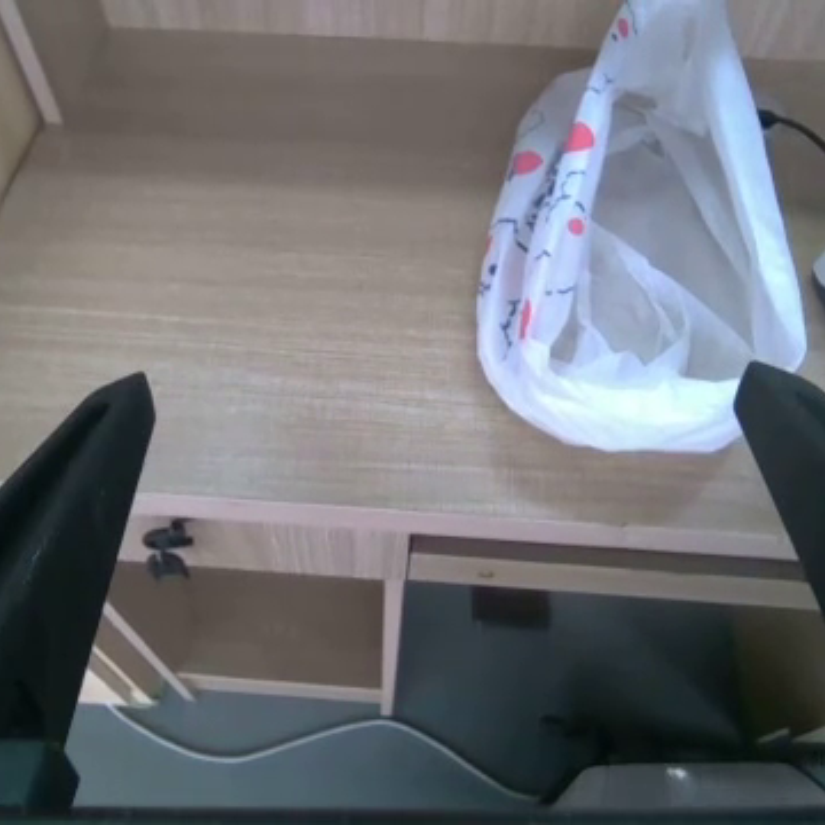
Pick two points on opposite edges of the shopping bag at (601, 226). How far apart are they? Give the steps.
Real size ≈ 17.0 cm
Endpoints: (491, 226), (784, 226)
Apparent size = 784 − 491 = 293 px
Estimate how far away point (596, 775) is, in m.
1.000
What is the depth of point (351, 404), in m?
0.467
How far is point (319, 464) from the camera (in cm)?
44.4
